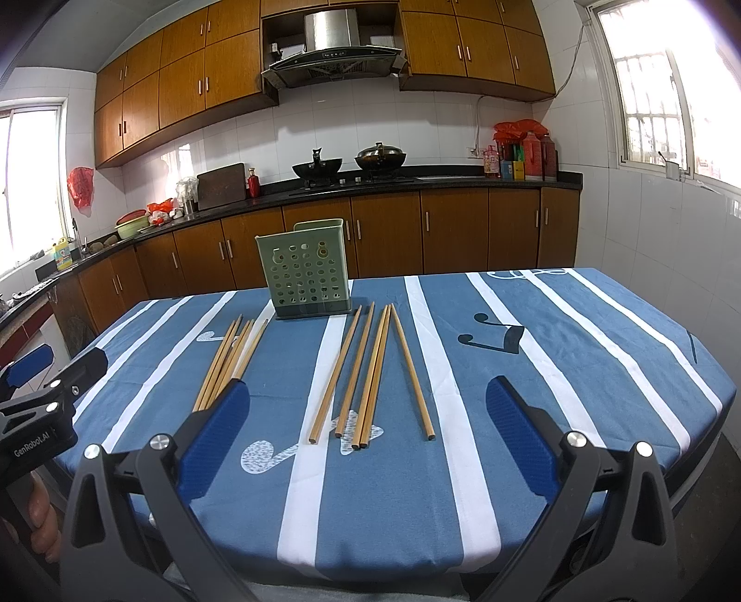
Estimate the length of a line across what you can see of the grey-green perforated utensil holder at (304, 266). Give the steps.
Actual size ≈ 12.9 cm
Opposite edges: (264, 273), (346, 265)
Size in the image = sqrt((346 - 264)^2 + (273 - 265)^2) = 82 px
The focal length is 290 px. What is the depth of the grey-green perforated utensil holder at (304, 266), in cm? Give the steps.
Distance from the camera = focal length * actual size / size in the image = 290 * 12.9 / 82 = 45.6 cm
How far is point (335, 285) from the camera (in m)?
0.438
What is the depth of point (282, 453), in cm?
22.2
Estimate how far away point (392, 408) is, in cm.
26.7
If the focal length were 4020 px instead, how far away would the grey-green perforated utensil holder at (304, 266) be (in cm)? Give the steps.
Distance from the camera = focal length * actual size / size in the image = 4020 * 12.9 / 82 = 632.4 cm
